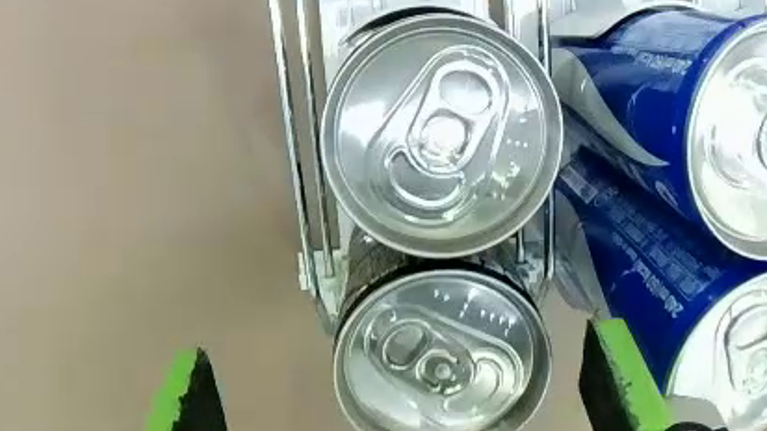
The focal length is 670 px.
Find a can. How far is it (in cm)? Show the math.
Position in the image: (442, 123)
Edges: (402, 250), (479, 21)
Size in the image = sqrt((479 - 402)**2 + (250 - 21)**2) = 242 px
True size ~ 5.1 cm
Depth = focal length * true size / size in the image = 670 * 5.1 / 242 = 14.1 cm
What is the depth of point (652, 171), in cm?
14.1
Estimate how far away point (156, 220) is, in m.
0.281
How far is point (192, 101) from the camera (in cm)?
26.8
